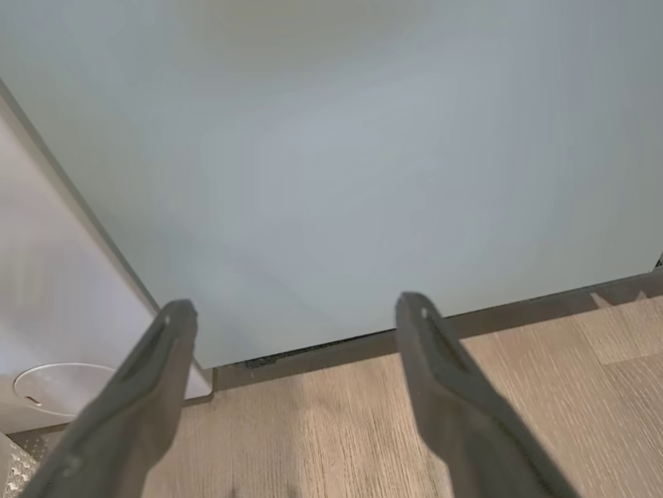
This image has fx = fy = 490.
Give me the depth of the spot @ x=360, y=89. Around 10.1 inches
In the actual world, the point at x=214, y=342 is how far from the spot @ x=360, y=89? Around 10.0 inches
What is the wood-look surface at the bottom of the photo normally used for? Walking and standing on.
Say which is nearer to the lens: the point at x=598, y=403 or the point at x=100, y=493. The point at x=100, y=493
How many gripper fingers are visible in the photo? Two gripper fingers.
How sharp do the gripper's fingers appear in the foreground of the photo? The gripper's fingers appear somewhat blurred and soft.
